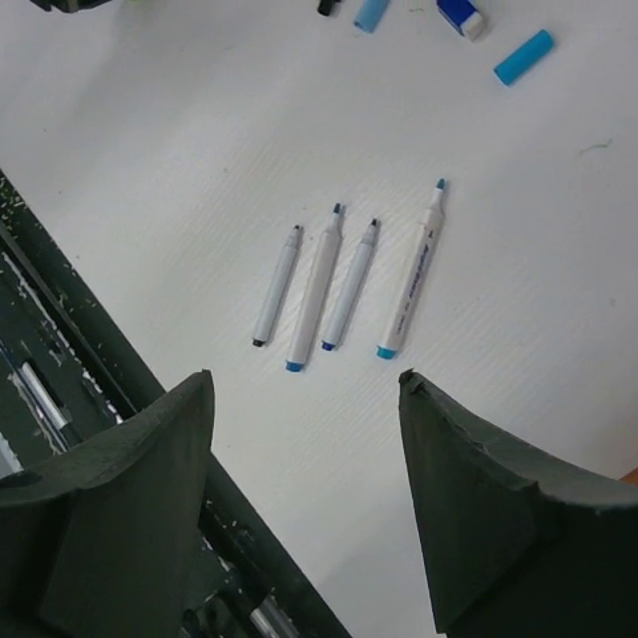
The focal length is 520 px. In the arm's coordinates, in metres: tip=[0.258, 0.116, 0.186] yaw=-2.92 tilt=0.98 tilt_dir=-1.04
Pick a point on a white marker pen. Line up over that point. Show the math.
White marker pen: at (281, 278)
Spot straight below the gripper: (425, 355)
Gap right in the image ≈ -0.094 m
Gap up in the image ≈ 0.049 m
Image right, in the arm's axes = (cos(yaw), sin(yaw)) = (cos(-2.92), sin(-2.92)) = (-0.976, -0.220)
Image up, in the arm's axes = (-sin(yaw), cos(yaw)) = (0.220, -0.976)
Move = gap right × image right + gap up × image up = -0.094 × (-0.976, -0.220) + 0.049 × (0.220, -0.976) = (0.103, -0.027) m
Goal = tip + move = (0.258, 0.116) + (0.103, -0.027) = (0.361, 0.089) m
Distance to move = √(0.103² + (-0.027)²) = 0.106 m
Lined up before the move (within 0.02 m)? 0.106 ≥ 0.02, so no
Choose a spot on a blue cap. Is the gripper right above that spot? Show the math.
Blue cap: at (532, 52)
Spot straight below the gripper: (425, 355)
Gap right in the image ≈ 0.061 m
Gap up in the image ≈ 0.167 m
Image right, in the arm's axes = (cos(yaw), sin(yaw)) = (cos(-2.92), sin(-2.92)) = (-0.976, -0.220)
Image up, in the arm's axes = (-sin(yaw), cos(yaw)) = (0.220, -0.976)
Move = gap right × image right + gap up × image up = 0.061 × (-0.976, -0.220) + 0.167 × (0.220, -0.976) = (-0.023, -0.176) m
Goal = tip + move = (0.258, 0.116) + (-0.023, -0.176) = (0.235, -0.060) m
Distance to move = √((-0.023)² + (-0.176)²) = 0.177 m
Lined up (within 0.02 m)? 0.177 ≥ 0.02, so no
